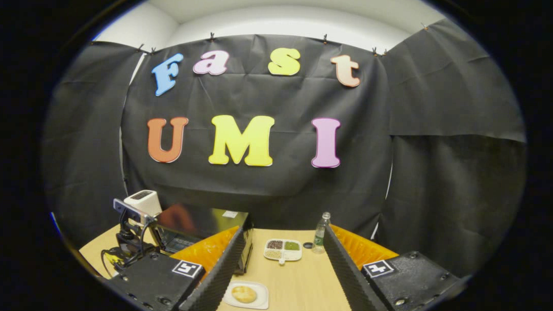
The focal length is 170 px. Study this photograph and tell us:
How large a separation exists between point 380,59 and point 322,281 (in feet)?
5.179

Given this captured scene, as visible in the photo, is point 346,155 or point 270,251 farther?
point 346,155

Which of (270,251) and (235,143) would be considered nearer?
(270,251)

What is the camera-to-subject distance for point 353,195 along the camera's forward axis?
86.8cm

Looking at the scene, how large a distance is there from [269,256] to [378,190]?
77.7 centimetres

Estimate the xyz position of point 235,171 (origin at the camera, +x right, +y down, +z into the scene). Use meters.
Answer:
(-0.221, 0.097, 0.852)

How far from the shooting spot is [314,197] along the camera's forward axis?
86.5 cm

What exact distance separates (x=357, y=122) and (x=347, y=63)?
502mm

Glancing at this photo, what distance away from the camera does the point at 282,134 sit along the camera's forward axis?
0.871 metres

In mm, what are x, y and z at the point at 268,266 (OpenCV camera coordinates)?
(-37, 481, 482)

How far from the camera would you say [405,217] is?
0.625 meters

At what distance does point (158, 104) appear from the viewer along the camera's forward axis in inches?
31.34

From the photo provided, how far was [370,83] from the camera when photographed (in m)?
0.867

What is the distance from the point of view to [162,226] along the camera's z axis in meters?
0.397

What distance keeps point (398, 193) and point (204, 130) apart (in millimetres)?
1200

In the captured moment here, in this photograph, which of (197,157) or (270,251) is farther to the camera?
(197,157)

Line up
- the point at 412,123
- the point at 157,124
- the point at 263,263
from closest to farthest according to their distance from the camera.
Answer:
1. the point at 263,263
2. the point at 412,123
3. the point at 157,124

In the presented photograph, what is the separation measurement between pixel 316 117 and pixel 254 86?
0.408m

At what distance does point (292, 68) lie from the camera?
87.6 centimetres

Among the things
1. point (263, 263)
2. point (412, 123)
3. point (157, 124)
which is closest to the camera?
point (263, 263)

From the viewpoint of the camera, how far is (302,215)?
2.817 ft

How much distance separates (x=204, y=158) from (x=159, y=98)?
587 millimetres

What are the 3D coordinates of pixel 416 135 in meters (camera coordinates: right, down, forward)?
(0.754, -0.134, 0.632)
